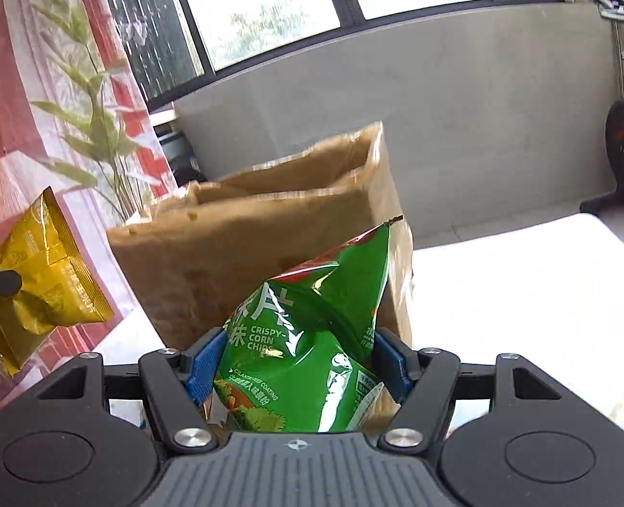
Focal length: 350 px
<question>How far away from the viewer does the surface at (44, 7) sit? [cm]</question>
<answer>About 53.5 cm.</answer>
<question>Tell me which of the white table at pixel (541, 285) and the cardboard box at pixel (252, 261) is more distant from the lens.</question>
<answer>The white table.</answer>
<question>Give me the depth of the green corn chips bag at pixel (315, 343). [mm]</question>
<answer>About 115 mm.</answer>
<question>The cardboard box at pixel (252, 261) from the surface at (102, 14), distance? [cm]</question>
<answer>About 96.8 cm.</answer>
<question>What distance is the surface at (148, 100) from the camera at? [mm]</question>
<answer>About 1659 mm.</answer>
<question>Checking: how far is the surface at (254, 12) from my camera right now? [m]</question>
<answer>About 1.416 m.</answer>
